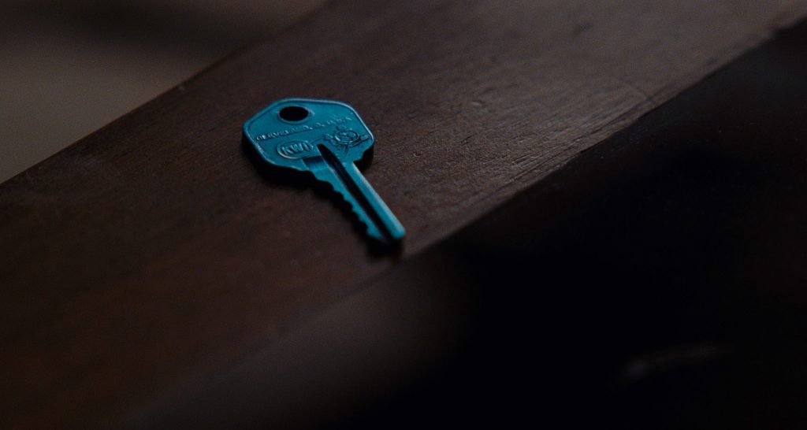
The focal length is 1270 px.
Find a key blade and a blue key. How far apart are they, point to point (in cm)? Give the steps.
Key blade: pixel (362, 198), depth ≈ 31.3 cm
Blue key: pixel (325, 153), depth ≈ 32.5 cm
Offset in the image plane ≈ 1.5 cm
Depth offset = 32.5 - 31.3 = 1.2 cm
Distance = √(offset in the image plane² + depth offset²) = √(1.5² + 1.2²) = 1.9 cm
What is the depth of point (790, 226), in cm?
31.9
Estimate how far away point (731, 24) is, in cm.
38.0
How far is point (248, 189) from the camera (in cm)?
31.7
